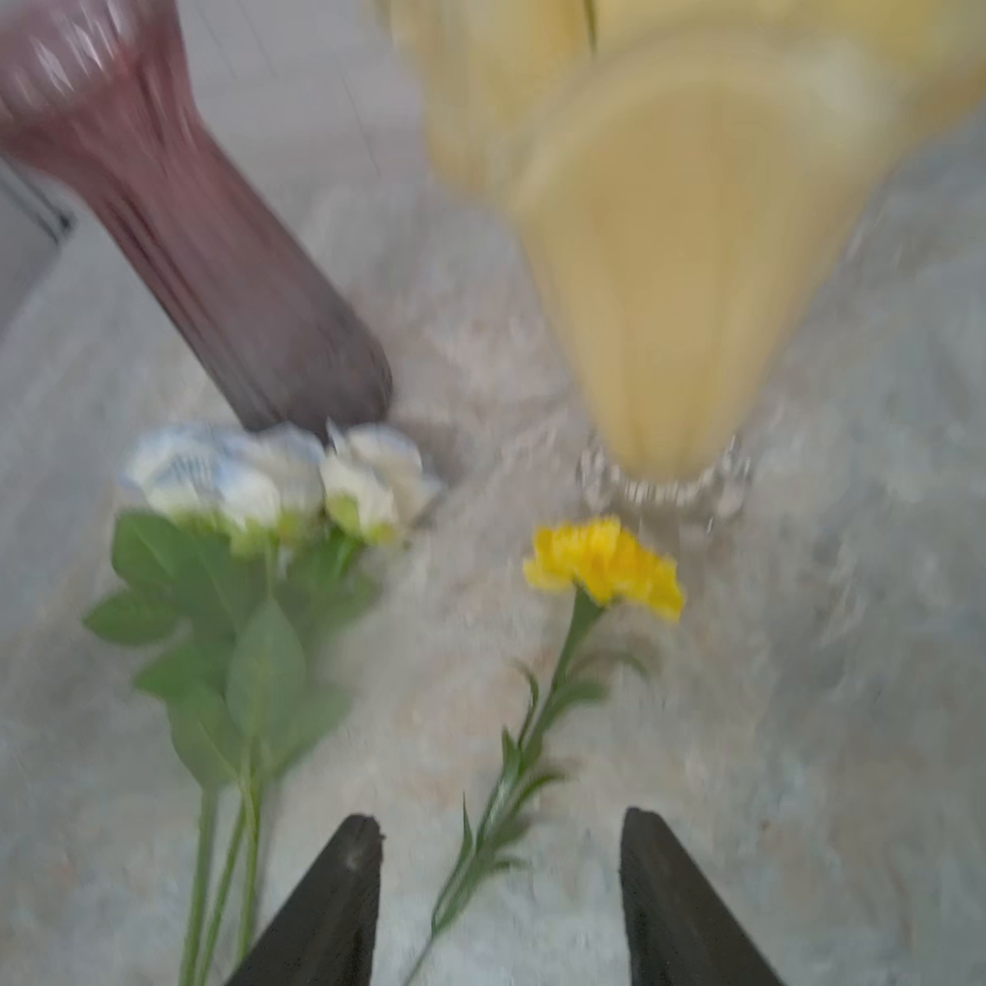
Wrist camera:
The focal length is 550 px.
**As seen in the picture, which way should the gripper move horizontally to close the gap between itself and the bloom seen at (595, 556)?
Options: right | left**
right

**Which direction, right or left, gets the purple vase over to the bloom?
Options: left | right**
right

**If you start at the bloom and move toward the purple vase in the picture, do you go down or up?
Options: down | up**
up

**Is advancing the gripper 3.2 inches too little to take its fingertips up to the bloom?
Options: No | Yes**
Yes

